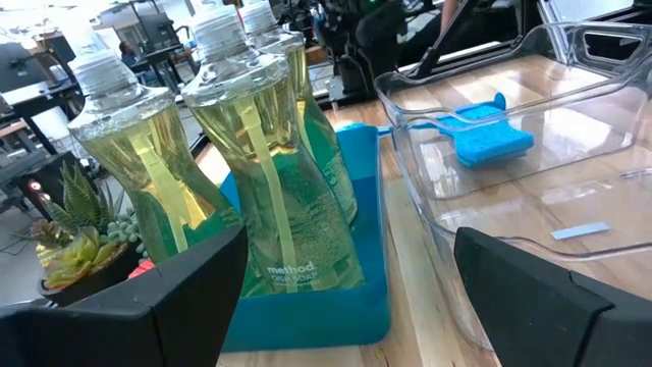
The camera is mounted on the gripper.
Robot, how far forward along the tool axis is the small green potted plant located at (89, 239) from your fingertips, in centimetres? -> about 20.0 centimetres
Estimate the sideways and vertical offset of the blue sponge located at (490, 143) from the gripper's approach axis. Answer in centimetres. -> right: 17.7 centimetres, down: 2.7 centimetres
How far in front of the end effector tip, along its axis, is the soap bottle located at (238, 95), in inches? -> about 3.0 inches
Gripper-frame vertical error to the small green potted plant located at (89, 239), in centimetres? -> down: 11.0 centimetres
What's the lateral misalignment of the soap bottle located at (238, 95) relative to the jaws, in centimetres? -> left: 5.6 centimetres
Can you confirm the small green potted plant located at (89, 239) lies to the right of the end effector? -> nope
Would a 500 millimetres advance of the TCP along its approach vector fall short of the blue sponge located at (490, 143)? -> nope
